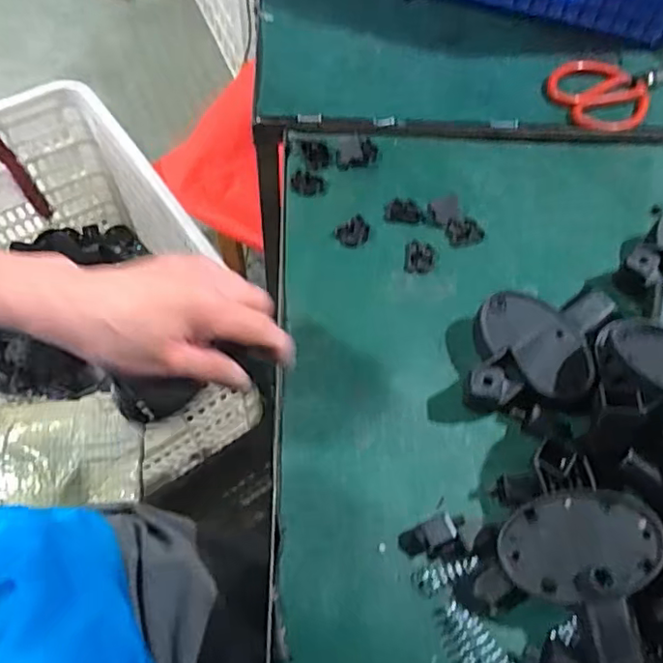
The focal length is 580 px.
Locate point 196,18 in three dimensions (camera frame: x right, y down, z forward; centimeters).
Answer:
(-39.9, -92.5, 171.6)

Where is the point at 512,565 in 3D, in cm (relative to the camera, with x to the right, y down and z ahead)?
(11.5, 14.8, 36.7)

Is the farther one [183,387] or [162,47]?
[162,47]

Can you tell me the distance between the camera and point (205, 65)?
1.686 metres

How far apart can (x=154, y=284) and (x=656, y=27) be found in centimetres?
58.8

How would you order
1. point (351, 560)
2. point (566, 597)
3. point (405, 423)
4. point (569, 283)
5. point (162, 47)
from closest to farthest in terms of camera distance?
point (566, 597) → point (351, 560) → point (405, 423) → point (569, 283) → point (162, 47)

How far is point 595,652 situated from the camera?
34.4cm

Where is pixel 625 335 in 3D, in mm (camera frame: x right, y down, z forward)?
(206, 3, 406)

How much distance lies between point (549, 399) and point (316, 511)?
188 millimetres

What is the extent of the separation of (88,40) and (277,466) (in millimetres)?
1797

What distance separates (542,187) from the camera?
1.770 ft

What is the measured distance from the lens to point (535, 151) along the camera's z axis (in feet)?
1.850

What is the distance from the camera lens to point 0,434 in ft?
1.889

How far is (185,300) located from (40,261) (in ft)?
0.286

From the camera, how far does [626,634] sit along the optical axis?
1.121 feet

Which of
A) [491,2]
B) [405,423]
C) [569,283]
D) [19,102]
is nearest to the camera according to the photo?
[405,423]

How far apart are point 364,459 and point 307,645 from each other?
127mm

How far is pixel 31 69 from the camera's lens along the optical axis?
1.676 metres

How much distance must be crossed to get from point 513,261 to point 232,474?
30.22 inches

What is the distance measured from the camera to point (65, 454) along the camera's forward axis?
0.572m

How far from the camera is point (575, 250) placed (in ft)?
1.668

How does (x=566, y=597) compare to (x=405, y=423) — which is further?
(x=405, y=423)

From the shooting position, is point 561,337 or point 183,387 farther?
point 561,337
